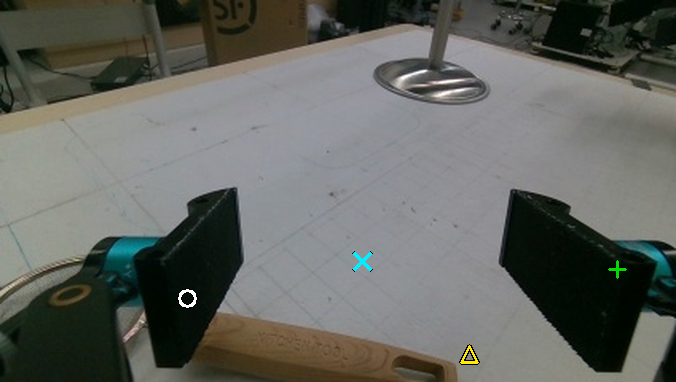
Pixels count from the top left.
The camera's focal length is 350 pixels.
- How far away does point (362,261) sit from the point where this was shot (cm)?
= 20.6
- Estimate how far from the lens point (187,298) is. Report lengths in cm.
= 7.0
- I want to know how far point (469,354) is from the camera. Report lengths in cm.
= 16.5
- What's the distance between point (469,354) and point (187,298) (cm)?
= 14.5
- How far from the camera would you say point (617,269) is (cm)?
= 6.3
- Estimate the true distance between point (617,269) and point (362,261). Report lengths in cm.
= 15.0
